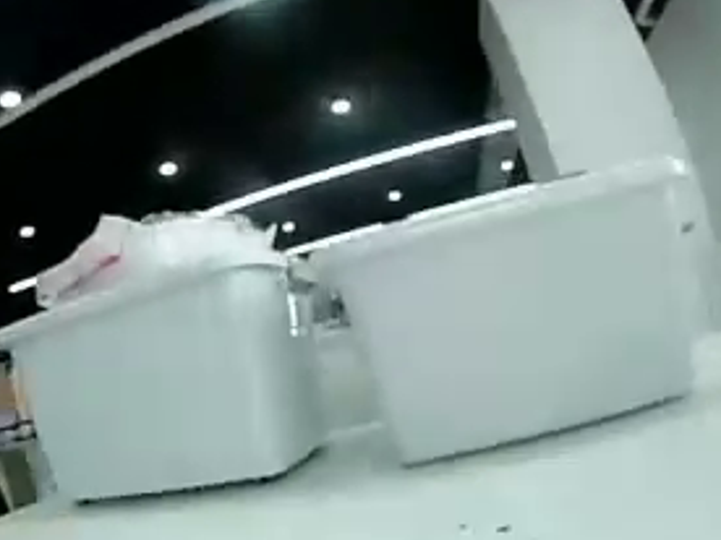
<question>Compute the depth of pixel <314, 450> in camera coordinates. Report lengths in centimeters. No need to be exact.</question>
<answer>It's about 77 centimetres away.</answer>
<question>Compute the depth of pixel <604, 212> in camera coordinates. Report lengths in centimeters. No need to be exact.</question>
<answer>It's about 50 centimetres away.</answer>
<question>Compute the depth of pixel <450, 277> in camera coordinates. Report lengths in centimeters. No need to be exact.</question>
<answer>It's about 52 centimetres away.</answer>
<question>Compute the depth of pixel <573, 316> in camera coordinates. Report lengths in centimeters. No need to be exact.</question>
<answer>It's about 51 centimetres away.</answer>
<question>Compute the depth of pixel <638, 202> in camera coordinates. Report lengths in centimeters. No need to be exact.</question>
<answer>It's about 49 centimetres away.</answer>
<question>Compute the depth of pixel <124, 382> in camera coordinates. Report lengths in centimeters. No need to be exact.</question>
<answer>It's about 63 centimetres away.</answer>
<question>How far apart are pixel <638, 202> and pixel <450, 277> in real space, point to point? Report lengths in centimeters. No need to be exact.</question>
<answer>~21 centimetres</answer>
